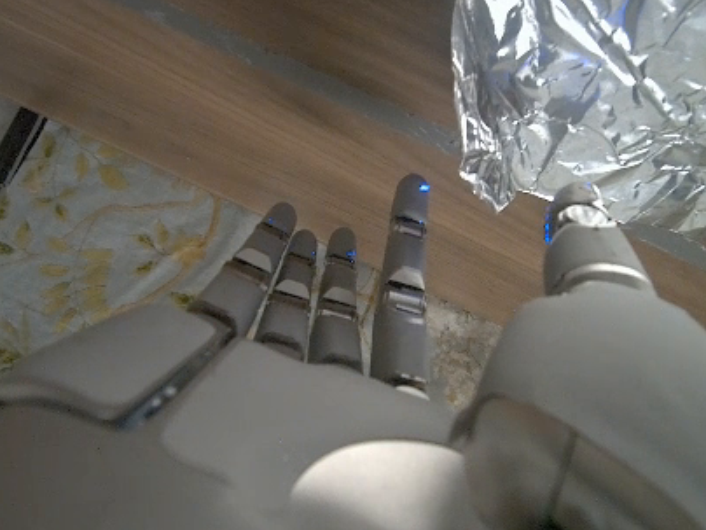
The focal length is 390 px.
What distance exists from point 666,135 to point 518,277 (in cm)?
18.6

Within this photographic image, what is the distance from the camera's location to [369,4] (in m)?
0.16

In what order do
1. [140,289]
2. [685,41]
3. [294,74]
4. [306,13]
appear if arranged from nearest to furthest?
[685,41], [306,13], [294,74], [140,289]

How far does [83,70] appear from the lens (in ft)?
1.07

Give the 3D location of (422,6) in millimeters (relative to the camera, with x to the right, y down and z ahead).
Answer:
(27, -93, 152)

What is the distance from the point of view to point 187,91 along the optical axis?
0.936 ft

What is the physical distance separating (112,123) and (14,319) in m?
0.23

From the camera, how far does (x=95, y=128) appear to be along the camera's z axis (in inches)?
16.95

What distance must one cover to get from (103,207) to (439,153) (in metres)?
0.41

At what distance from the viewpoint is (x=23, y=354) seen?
0.43 meters

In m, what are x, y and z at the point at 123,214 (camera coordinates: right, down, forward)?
(-0.263, -0.054, 0.466)

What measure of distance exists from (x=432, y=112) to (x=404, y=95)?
0.054 feet

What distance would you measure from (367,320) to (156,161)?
287 millimetres

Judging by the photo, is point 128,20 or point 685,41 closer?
point 685,41

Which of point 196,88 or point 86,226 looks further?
point 86,226

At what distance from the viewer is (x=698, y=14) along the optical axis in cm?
11.5

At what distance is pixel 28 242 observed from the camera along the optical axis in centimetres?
45.7

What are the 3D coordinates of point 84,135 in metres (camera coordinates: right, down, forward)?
(-0.319, -0.143, 0.487)

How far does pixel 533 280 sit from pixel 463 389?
0.507ft

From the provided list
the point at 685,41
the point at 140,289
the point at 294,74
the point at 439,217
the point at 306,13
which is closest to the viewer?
the point at 685,41

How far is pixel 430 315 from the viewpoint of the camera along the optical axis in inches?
17.66

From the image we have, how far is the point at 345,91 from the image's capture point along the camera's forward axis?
0.704 ft

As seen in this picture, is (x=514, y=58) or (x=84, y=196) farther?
(x=84, y=196)
